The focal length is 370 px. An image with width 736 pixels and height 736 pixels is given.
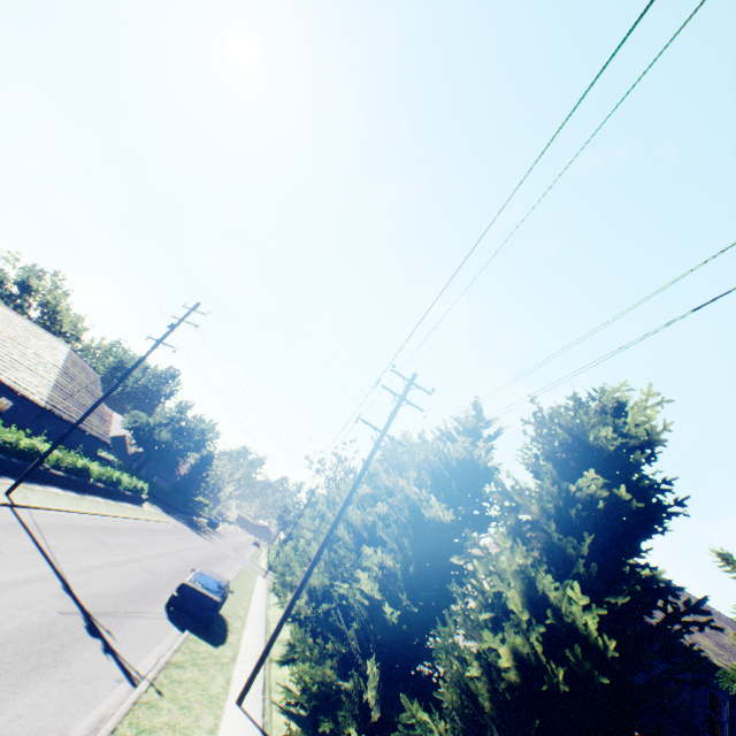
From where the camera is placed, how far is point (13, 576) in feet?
32.0

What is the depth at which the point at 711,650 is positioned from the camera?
51.6 feet

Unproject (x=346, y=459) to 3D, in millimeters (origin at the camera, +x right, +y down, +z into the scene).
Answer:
(-3516, 15108, 60812)

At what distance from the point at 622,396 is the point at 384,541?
1071 cm

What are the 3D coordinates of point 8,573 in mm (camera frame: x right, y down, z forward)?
(-9552, 5456, 9781)

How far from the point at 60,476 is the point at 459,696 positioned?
27.5 meters

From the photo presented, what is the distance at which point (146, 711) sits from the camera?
24.8 feet

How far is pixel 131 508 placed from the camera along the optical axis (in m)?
31.7

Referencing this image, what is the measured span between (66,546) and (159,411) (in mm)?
50253

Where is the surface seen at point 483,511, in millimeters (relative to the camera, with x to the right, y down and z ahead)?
(3526, 4368, 11227)

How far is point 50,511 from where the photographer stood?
17.4m

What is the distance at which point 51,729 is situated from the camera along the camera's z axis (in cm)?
597

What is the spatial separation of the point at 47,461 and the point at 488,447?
25571 mm

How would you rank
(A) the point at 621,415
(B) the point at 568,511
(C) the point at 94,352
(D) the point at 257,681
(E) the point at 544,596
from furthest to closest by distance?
1. (C) the point at 94,352
2. (D) the point at 257,681
3. (A) the point at 621,415
4. (B) the point at 568,511
5. (E) the point at 544,596

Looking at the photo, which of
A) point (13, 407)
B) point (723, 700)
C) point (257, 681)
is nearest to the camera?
point (257, 681)

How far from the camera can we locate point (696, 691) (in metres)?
14.4

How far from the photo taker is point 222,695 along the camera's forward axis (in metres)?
10.1

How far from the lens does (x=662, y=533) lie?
19.2 feet

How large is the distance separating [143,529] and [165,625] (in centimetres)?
1698

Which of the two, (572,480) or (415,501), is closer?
(572,480)

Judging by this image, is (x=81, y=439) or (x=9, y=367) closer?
(x=9, y=367)

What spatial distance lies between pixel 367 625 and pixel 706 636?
18.1 metres

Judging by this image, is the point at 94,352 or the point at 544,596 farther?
the point at 94,352
